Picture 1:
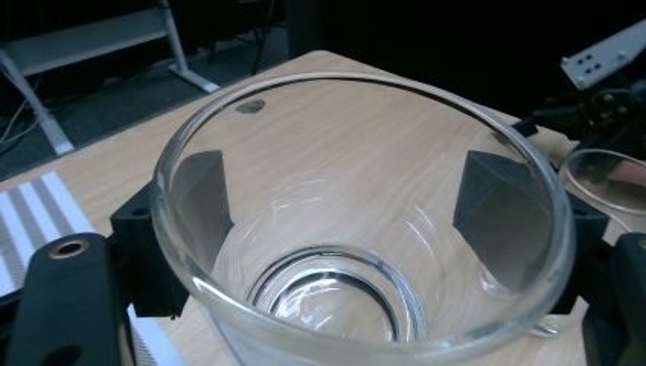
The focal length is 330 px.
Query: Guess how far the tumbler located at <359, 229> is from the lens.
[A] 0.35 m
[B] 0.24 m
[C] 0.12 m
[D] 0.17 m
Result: D
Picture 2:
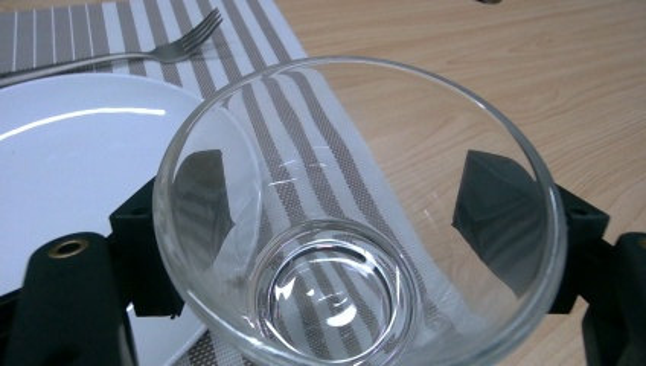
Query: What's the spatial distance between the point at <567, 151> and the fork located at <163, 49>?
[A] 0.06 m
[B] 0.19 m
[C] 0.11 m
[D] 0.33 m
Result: D
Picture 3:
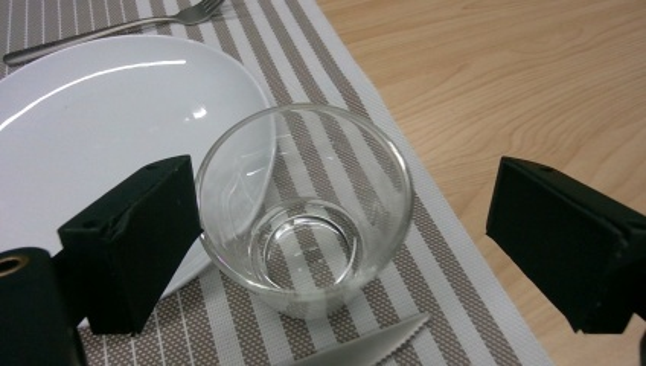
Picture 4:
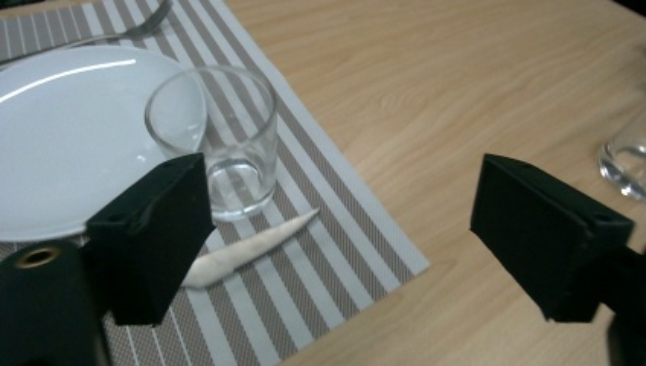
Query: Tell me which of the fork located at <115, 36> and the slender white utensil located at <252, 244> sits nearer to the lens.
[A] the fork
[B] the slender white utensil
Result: B
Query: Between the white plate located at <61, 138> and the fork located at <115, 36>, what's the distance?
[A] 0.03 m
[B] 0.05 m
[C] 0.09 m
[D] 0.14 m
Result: D
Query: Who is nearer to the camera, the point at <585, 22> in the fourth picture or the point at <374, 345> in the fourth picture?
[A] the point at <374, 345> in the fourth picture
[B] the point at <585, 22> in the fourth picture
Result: A
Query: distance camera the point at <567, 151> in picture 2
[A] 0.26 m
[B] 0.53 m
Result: A
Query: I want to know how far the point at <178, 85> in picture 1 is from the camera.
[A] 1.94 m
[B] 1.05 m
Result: A
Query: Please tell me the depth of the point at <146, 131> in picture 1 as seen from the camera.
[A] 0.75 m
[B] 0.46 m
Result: B
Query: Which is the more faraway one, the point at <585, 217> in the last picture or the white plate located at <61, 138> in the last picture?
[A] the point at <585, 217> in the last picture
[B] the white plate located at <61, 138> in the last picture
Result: B
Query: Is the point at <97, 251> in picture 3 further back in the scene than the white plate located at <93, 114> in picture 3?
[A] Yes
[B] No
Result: B
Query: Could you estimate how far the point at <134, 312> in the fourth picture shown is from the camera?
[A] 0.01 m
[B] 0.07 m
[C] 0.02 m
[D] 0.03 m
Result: B
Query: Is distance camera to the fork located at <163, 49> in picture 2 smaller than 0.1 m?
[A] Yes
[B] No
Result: B
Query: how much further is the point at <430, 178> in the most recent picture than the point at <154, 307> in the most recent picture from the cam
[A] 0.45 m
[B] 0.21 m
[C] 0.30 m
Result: B
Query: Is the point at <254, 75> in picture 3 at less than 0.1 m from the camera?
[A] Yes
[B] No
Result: B
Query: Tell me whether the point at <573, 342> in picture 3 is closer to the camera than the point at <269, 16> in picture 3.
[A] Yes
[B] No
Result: A
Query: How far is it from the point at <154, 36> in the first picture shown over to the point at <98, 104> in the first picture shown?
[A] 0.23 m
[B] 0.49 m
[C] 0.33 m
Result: B
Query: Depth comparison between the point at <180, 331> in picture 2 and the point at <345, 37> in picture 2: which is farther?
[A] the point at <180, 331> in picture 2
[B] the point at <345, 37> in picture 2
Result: B
